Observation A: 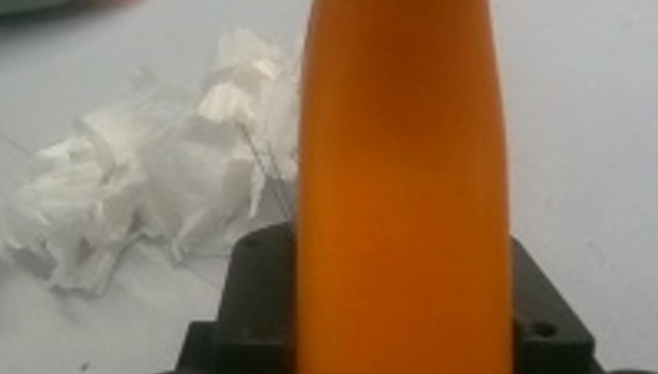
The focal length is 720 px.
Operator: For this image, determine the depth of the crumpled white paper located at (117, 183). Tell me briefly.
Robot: Around 0.239 meters.
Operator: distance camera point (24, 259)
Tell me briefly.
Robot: 0.257 meters or so.
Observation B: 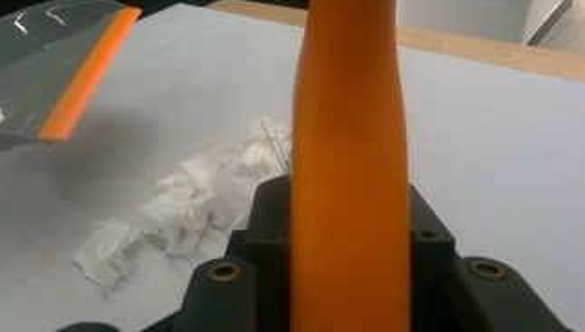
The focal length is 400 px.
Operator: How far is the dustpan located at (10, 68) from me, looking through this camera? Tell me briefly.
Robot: The dustpan located at (10, 68) sits about 0.320 meters away.
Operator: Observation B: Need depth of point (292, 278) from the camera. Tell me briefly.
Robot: Looks like 0.073 meters.
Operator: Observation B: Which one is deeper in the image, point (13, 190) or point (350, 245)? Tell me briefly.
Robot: Farther: point (13, 190)
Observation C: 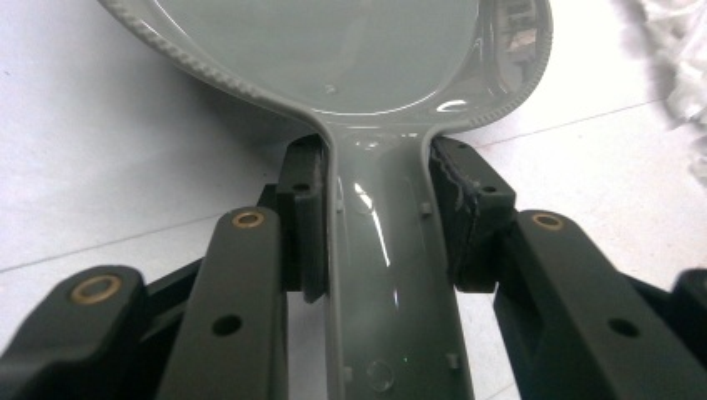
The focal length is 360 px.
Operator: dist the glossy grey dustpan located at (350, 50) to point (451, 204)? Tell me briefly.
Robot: That's roughly 0.075 meters.
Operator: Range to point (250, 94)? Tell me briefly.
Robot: It's 0.094 meters away.
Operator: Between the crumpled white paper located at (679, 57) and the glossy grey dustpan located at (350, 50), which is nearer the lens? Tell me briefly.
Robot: The glossy grey dustpan is nearer.
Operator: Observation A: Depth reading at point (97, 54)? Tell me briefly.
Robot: The depth is 0.360 meters.
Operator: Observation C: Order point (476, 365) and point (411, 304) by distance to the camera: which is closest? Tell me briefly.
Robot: Point (411, 304), I think.
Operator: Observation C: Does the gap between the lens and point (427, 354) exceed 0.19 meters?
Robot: Nope
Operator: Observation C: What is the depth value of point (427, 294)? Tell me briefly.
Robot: It's about 0.083 meters away.
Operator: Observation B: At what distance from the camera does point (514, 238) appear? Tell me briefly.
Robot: Around 0.227 meters.
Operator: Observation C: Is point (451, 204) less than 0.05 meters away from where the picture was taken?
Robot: Nope
